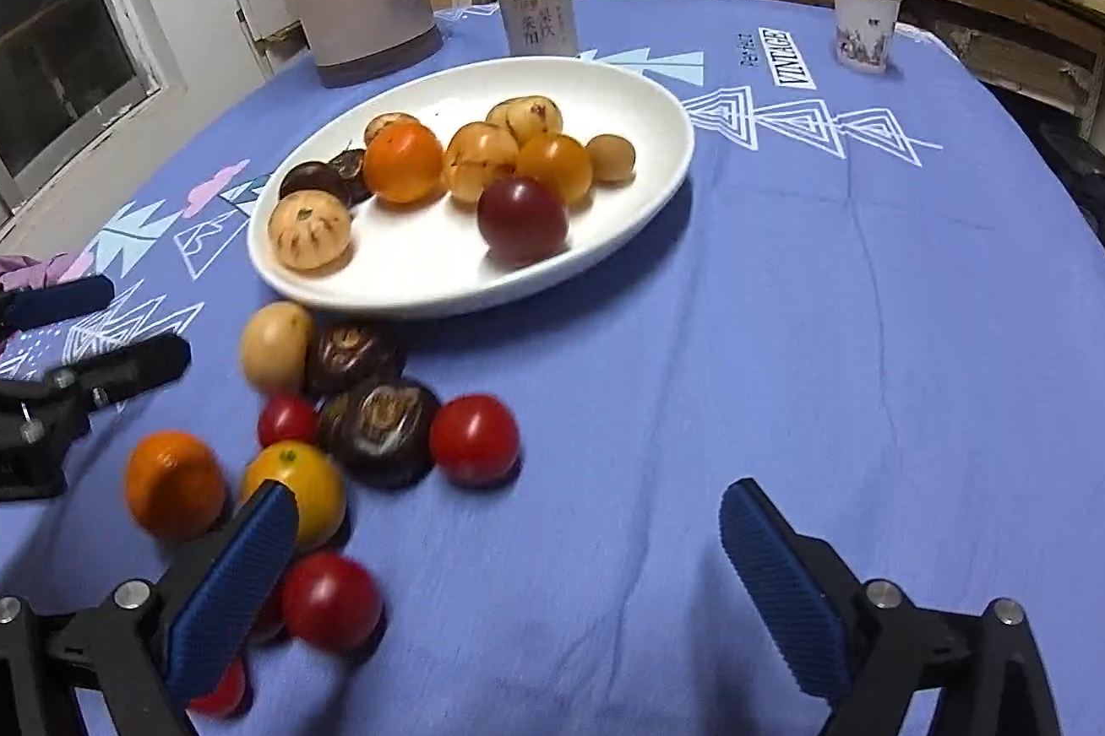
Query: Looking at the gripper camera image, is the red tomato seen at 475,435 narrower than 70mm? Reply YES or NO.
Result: YES
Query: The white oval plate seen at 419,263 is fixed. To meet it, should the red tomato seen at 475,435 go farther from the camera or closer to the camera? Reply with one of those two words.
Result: farther
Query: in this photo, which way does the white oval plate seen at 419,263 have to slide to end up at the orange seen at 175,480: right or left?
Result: left
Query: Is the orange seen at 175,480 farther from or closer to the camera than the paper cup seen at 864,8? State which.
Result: closer
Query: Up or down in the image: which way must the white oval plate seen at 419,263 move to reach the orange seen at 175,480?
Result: down
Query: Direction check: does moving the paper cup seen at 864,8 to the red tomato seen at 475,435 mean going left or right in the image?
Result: left
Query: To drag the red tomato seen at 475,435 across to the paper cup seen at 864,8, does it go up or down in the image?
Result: up
